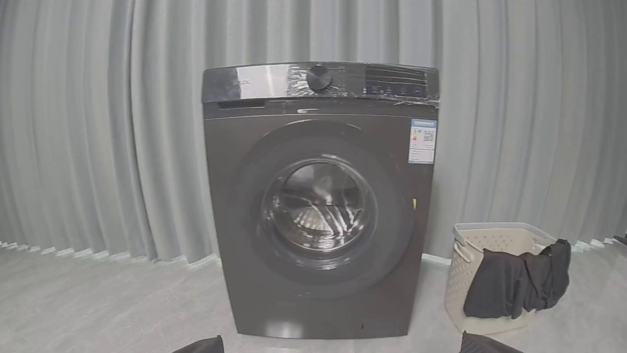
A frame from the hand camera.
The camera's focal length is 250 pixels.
Operator: Give me the signed offset of the blue-and-white label from the camera along each of the axes x right, y down, z forward, in centimetres.
Robot: (21.3, -19.5, 59.3)
